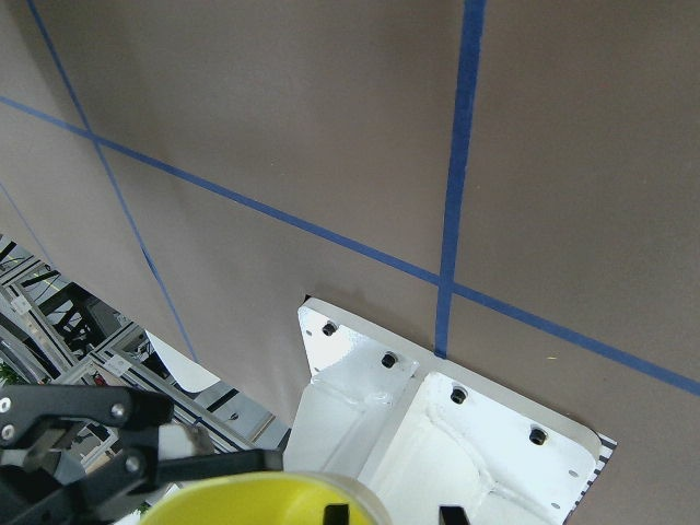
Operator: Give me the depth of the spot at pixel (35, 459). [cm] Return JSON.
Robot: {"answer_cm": 21.6}
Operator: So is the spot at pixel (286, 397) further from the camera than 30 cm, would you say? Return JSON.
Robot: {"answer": true}
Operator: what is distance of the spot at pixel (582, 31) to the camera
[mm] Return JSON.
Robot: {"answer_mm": 197}
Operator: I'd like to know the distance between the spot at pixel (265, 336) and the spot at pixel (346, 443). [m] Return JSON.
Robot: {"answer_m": 0.160}
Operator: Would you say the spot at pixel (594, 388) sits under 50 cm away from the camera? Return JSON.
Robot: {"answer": true}
